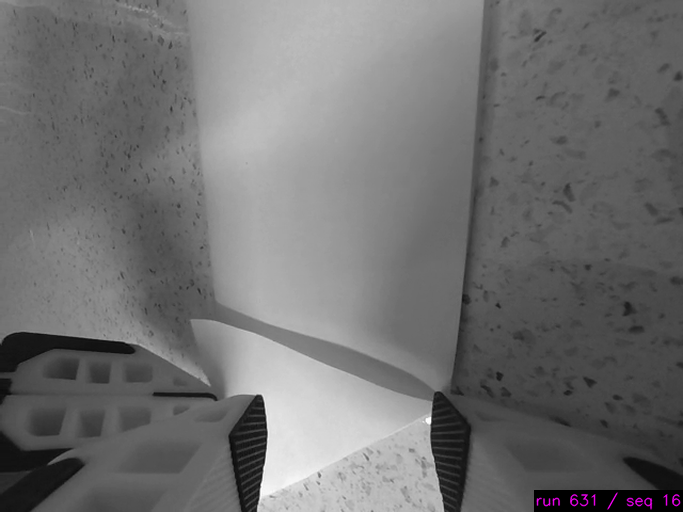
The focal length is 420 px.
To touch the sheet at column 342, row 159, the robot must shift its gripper 0.1 inches left, 1.9 inches up and 1.5 inches forward.
